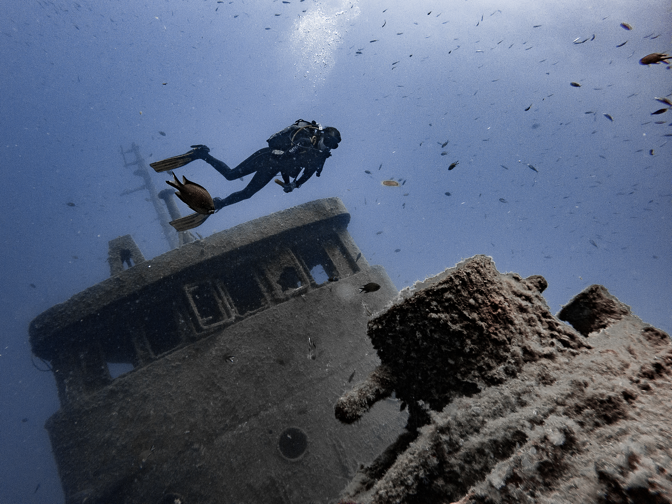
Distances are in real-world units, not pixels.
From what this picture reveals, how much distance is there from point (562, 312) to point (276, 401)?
567 cm

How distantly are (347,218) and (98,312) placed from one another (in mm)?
6896

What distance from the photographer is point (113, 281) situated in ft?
22.0

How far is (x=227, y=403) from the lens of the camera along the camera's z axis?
596 centimetres

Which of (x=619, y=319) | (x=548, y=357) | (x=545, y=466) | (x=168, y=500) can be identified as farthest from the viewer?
(x=168, y=500)

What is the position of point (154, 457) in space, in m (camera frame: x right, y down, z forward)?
(-3.54, 4.00, 5.46)

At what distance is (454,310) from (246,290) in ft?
24.2

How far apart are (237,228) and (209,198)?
4.59m

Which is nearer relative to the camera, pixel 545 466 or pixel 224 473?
pixel 545 466

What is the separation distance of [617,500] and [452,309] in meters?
0.97

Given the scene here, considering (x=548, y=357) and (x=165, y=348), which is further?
(x=165, y=348)

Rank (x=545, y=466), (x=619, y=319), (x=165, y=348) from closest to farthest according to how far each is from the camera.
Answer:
(x=545, y=466), (x=619, y=319), (x=165, y=348)

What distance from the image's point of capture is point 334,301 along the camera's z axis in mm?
7262

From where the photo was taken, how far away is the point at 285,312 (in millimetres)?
6879

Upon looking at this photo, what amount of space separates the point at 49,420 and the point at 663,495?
30.2 feet

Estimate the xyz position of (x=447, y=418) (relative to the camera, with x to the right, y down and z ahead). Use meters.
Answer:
(0.61, 0.91, 1.54)

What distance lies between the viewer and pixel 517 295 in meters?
1.97

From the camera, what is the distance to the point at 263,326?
664cm

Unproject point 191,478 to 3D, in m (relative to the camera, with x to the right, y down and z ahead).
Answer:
(-2.78, 4.36, 5.40)

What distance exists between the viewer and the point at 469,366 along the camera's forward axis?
1.67 meters

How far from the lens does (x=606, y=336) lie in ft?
6.05

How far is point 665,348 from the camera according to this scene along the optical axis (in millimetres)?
1634

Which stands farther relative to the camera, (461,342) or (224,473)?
(224,473)
